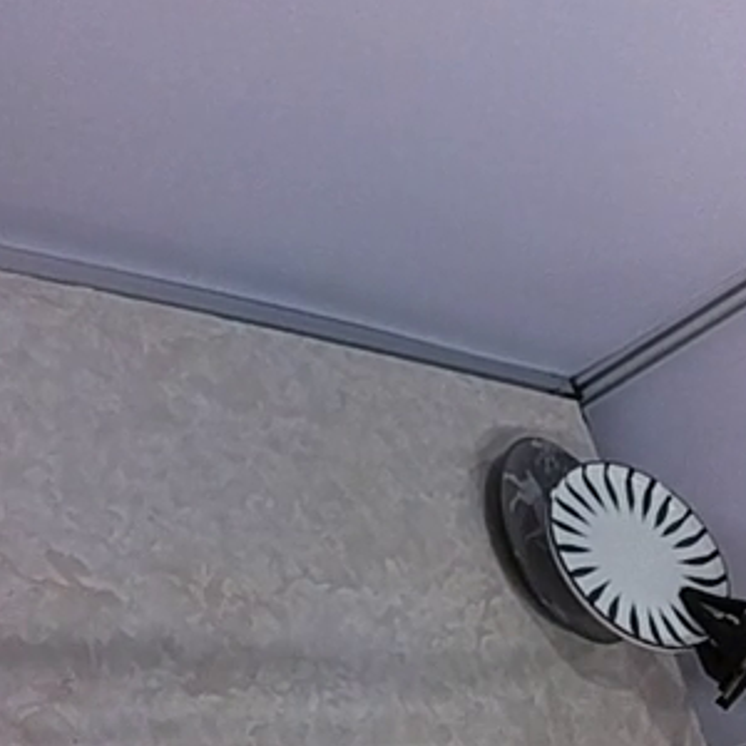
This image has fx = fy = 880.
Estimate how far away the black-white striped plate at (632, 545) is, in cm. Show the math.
Real size ≈ 16.2 cm
Opposite edges: (561, 480), (682, 601)
Size in pixels = √((682 - 561)² + (601 - 480)²) = 171 px
Depth = focal length · real size / size in pixels = 880 · 16.2 / 171 = 83.4 cm
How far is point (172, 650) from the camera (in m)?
0.48
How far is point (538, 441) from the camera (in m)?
0.87
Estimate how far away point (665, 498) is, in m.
0.87
